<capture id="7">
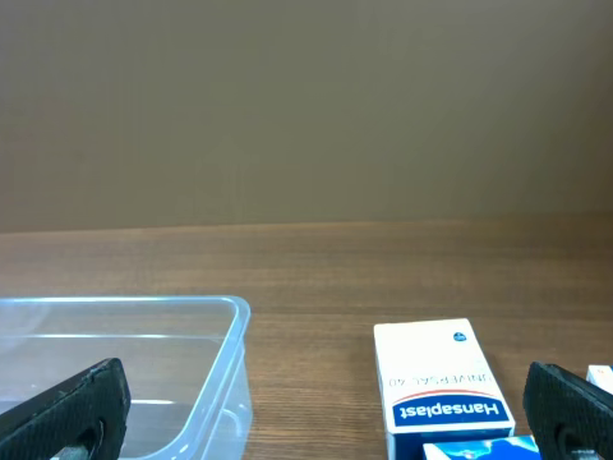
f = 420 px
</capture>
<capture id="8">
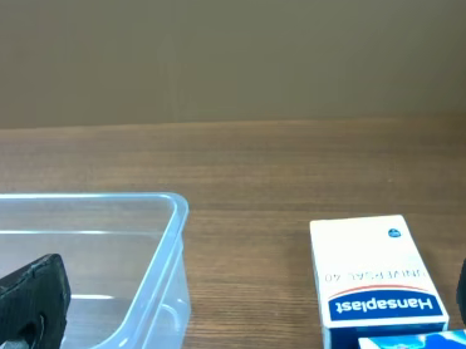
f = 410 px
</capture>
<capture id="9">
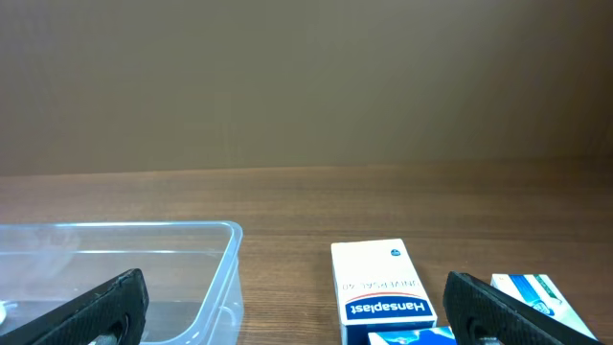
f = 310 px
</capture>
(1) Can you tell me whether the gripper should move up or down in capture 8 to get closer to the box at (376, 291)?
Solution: down
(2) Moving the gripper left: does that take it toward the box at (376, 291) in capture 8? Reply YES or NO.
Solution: NO.
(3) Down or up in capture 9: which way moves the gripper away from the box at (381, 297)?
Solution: up
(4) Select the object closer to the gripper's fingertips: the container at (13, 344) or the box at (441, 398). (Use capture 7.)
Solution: box
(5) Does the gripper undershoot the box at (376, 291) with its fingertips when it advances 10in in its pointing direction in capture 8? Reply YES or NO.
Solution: NO.
